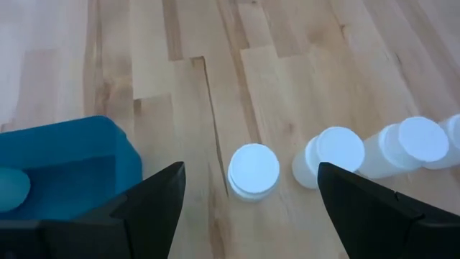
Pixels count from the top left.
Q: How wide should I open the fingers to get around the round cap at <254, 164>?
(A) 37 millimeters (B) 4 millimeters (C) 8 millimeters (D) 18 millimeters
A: A
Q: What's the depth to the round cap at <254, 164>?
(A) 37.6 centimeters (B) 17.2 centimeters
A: B
